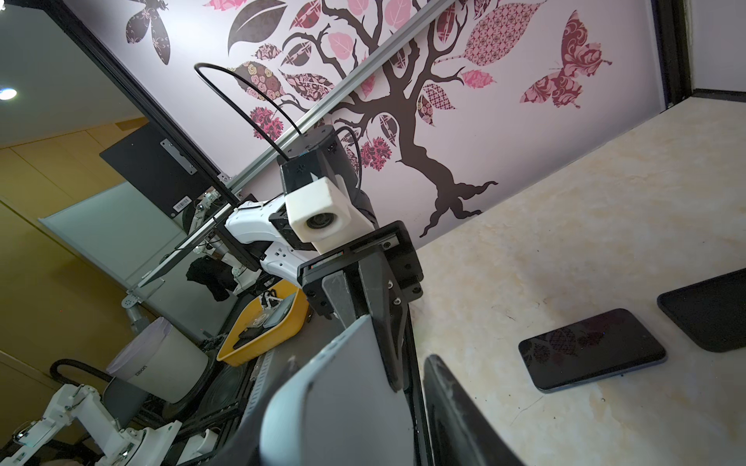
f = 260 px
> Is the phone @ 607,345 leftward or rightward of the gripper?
The phone @ 607,345? right.
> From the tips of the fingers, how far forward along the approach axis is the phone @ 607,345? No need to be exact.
That'd be 17 centimetres.
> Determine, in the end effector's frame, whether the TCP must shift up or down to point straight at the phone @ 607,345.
Go down.
